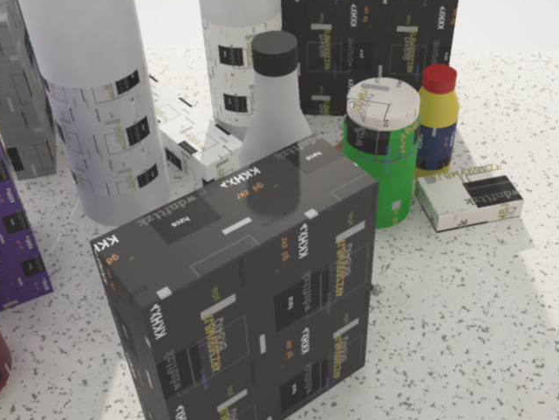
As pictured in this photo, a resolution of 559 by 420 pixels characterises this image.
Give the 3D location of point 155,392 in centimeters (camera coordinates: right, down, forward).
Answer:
(-7.5, 11.0, 43.1)

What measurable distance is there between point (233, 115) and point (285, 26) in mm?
106

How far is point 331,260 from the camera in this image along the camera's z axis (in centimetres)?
44.0

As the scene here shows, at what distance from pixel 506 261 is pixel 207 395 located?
315 mm

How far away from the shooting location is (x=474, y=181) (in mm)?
672

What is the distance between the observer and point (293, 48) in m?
0.46

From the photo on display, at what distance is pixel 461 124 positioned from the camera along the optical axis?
77.3 centimetres

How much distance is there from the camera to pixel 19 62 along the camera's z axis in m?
0.65

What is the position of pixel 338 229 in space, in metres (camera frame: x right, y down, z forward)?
(0.035, 0.011, 0.425)

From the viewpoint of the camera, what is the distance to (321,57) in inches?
29.23

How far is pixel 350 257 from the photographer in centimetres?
45.1

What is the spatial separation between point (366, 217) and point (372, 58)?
34.3cm

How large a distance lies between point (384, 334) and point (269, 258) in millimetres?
210

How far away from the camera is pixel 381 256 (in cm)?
63.6

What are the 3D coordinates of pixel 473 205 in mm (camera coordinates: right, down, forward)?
(177, -4, 648)

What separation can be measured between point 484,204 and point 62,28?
39.0 centimetres

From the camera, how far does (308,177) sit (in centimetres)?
42.7
